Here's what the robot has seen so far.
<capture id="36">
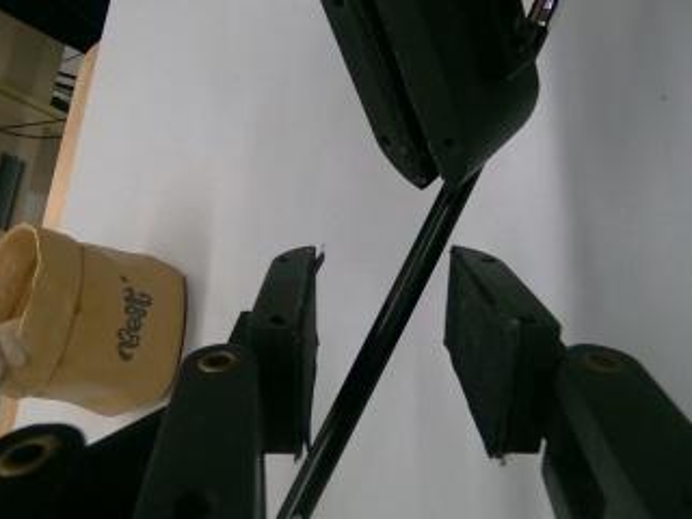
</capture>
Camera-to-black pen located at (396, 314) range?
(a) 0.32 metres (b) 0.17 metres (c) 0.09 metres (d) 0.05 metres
c
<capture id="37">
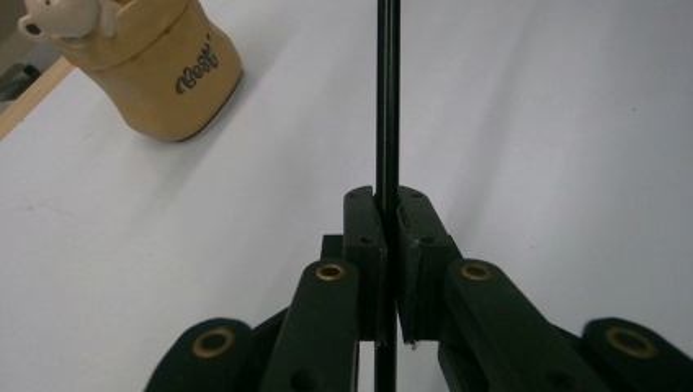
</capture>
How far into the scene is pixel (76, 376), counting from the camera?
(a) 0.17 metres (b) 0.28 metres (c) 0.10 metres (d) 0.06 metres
a
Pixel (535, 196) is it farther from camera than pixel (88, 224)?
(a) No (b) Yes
a
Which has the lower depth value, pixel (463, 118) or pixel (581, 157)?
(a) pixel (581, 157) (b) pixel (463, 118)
a
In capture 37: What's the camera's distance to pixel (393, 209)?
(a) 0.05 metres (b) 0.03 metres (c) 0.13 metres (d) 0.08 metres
d
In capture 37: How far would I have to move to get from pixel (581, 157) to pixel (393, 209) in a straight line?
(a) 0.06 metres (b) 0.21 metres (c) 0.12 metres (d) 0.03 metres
c
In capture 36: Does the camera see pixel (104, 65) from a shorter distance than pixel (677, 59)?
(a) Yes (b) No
b
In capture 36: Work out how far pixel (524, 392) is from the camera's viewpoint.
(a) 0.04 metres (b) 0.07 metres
b
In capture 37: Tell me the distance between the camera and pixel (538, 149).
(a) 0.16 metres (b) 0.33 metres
a
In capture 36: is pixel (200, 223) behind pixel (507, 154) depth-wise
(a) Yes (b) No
a
